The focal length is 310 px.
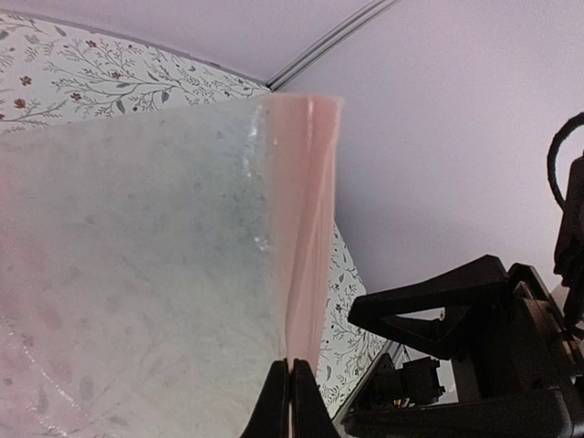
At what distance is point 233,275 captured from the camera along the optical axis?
0.41 metres

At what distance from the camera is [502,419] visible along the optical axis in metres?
0.07

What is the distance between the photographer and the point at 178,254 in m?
0.36

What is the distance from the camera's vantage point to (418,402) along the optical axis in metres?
0.45

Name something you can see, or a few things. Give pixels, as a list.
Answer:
- zipper (306,228)

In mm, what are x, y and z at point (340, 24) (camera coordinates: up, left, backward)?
(492, -134, -692)

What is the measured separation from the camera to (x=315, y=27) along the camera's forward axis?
2.212ft

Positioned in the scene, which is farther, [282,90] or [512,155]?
[282,90]

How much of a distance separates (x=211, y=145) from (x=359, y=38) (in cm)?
50.6

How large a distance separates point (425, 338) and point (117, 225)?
31.0 centimetres

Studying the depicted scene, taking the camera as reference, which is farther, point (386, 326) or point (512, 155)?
point (512, 155)

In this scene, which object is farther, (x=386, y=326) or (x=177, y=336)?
(x=177, y=336)

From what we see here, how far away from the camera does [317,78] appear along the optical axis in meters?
0.78

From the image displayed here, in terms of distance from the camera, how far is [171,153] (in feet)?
1.37

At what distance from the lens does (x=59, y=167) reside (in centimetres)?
27.2

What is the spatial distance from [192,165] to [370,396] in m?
0.52

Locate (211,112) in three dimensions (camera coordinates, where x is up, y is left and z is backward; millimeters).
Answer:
(185, 141, -532)

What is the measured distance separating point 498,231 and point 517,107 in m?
0.28
